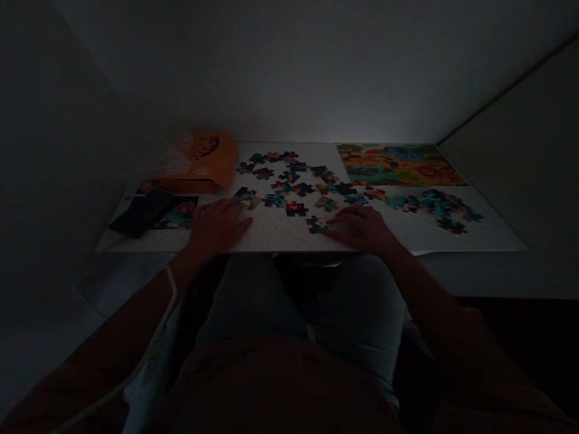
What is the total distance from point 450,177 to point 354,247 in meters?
0.414

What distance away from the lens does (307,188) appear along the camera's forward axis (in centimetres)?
48.1

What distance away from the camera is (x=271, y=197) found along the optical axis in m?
0.449

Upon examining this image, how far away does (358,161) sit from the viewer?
1.858 feet

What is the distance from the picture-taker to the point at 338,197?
1.575 feet

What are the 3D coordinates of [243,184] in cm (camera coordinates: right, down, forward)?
(-11.8, -11.0, 46.1)

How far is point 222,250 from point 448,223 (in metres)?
0.505

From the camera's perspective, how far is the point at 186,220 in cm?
37.8

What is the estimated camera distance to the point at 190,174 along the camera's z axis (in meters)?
0.379

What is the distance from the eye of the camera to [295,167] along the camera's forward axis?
51.8 cm

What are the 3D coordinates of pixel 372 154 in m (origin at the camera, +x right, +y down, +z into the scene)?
(0.239, -0.244, 0.594)

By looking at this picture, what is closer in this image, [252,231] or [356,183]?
[252,231]

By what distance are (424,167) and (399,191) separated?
6.08 inches

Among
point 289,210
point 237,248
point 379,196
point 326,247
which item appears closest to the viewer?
point 237,248

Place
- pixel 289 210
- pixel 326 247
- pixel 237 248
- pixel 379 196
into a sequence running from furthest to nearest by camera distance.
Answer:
pixel 379 196 → pixel 289 210 → pixel 326 247 → pixel 237 248

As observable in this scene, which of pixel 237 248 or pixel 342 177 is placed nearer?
pixel 237 248

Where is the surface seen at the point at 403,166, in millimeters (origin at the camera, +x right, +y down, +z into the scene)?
(313, -185, 578)

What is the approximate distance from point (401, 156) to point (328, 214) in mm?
366

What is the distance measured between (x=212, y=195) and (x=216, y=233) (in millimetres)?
151

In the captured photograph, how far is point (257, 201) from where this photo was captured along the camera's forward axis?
0.436m

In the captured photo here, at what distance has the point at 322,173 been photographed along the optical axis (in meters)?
0.518

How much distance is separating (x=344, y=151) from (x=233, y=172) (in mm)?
344

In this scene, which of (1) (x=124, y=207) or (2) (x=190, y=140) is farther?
(2) (x=190, y=140)
